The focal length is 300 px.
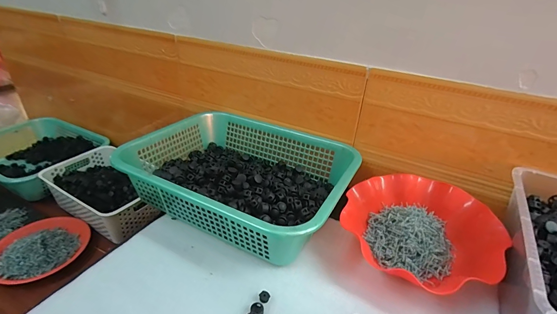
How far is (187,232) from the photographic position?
0.489 m

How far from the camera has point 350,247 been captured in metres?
0.488

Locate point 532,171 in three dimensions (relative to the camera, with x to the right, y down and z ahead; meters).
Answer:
(0.399, 0.023, 0.469)

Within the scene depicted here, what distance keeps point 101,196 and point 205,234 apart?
45.8cm

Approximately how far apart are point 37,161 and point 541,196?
1356 mm

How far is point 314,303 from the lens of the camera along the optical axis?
402mm

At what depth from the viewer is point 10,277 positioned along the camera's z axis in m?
0.633

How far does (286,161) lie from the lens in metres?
0.668

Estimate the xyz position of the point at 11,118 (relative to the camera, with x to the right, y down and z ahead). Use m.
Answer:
(-1.309, -0.190, 1.463)

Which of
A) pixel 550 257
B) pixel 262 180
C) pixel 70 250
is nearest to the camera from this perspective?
pixel 550 257

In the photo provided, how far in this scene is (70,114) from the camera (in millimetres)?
1167

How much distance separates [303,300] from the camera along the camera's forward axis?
407 millimetres

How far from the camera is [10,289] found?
62.9cm

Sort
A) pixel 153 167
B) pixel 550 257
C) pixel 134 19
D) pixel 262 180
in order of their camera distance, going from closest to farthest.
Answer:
pixel 550 257
pixel 262 180
pixel 153 167
pixel 134 19

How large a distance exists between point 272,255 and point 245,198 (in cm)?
9.3

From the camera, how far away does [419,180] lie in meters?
0.538

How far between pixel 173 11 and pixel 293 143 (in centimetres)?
41.2

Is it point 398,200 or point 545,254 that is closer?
point 545,254

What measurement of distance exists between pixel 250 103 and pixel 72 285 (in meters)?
0.468

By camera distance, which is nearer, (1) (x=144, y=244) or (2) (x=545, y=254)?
(2) (x=545, y=254)

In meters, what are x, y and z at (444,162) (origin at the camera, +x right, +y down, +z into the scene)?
(0.301, 0.009, 0.540)

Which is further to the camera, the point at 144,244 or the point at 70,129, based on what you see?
the point at 70,129

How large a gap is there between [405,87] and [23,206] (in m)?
1.020
